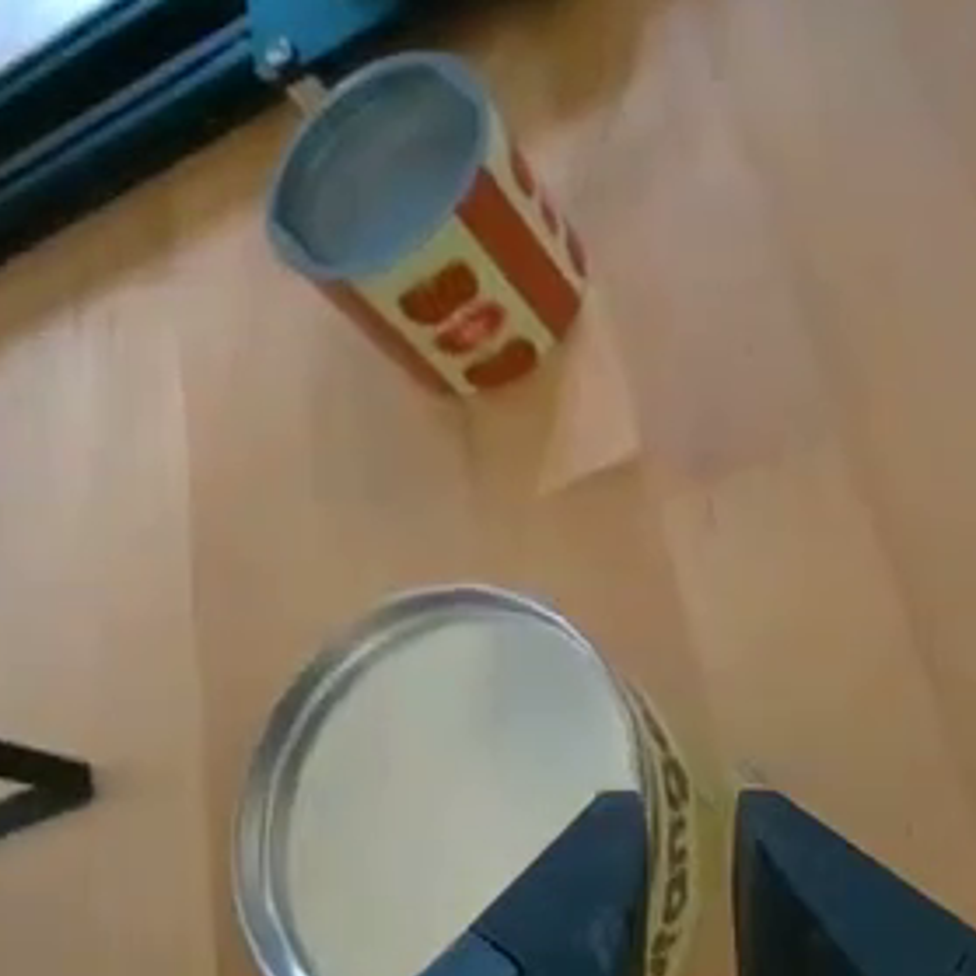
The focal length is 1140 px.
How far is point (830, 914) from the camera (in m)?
0.077
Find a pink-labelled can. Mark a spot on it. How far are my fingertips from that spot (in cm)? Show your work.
Where the fingertips would meet: at (680, 839), depth ≈ 11.0 cm
Pink-labelled can: at (414, 222), depth ≈ 27.0 cm
Forward = object depth − fingertip depth = 27.0 − 11.0 = 16.0 cm
Right of the fingertips ≈ -4.9 cm
Down from the fingertips ≈ -11.9 cm
Distance = √(forward² + right² + down²) = √(16.0² + (-4.9)² + (-11.9)²) = 20.5 cm
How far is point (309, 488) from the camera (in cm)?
32.8
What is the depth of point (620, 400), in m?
0.292
